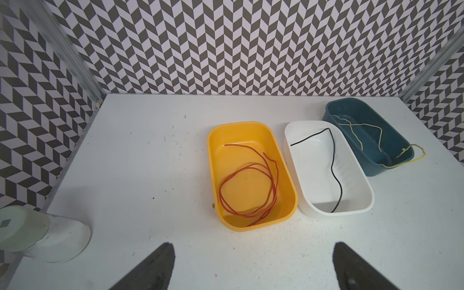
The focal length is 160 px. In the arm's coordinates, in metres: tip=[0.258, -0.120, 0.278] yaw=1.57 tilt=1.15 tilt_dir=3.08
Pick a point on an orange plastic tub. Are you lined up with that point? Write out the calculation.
Orange plastic tub: at (245, 191)
Where the gripper would land if lowered straight down: (228, 284)
Offset right in the image ≈ 0.031 m
Offset up in the image ≈ 0.170 m
Image right, in the arm's axes = (cos(yaw), sin(yaw)) = (cos(1.57), sin(1.57)) = (0.001, 1.000)
Image up, in the arm's axes = (-sin(yaw), cos(yaw)) = (-1.000, 0.001)
Move = offset right * image right + offset up * image up = 0.031 * (0.001, 1.000) + 0.170 * (-1.000, 0.001) = (-0.170, 0.031) m
Target = tip + move = (0.258, -0.120) + (-0.170, 0.031) = (0.088, -0.089) m
Distance to move = sqrt((-0.170)^2 + 0.031^2) = 0.173 m
Lined up (within 0.02 m)? 0.173 >= 0.02, so no
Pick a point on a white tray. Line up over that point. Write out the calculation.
White tray: at (308, 156)
Where the gripper would land if lowered straight down: (228, 284)
Offset right in the image ≈ 0.219 m
Offset up in the image ≈ 0.290 m
Image right, in the arm's axes = (cos(yaw), sin(yaw)) = (cos(1.57), sin(1.57)) = (0.001, 1.000)
Image up, in the arm's axes = (-sin(yaw), cos(yaw)) = (-1.000, 0.001)
Move = offset right * image right + offset up * image up = 0.219 * (0.001, 1.000) + 0.290 * (-1.000, 0.001) = (-0.290, 0.219) m
Target = tip + move = (0.258, -0.120) + (-0.290, 0.219) = (-0.032, 0.099) m
Distance to move = sqrt((-0.290)^2 + 0.219^2) = 0.363 m
Lined up before the move (within 0.02 m)? 0.363 >= 0.02, so no
